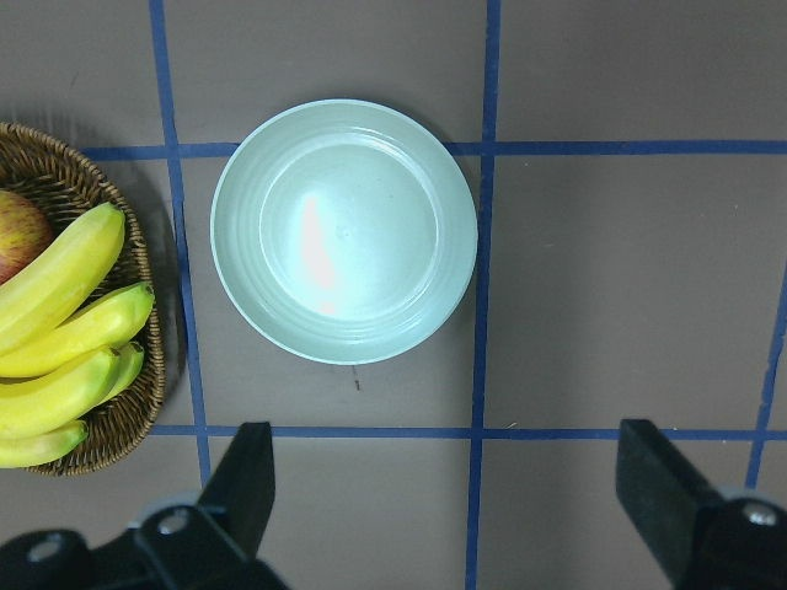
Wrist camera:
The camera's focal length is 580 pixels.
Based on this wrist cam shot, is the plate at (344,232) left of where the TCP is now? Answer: yes
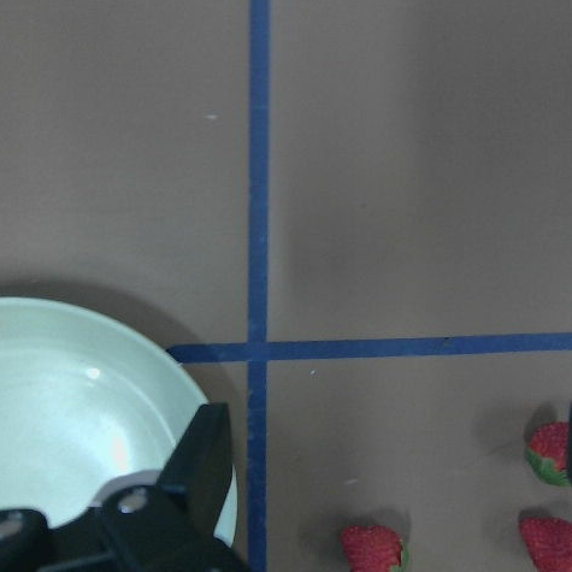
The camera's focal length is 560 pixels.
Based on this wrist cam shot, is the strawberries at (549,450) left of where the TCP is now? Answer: no
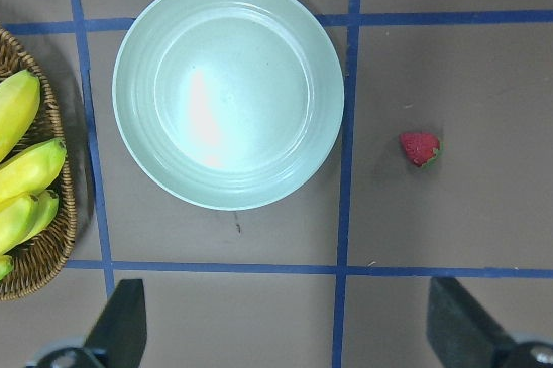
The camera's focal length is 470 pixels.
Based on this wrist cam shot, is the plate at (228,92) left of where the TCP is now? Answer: yes
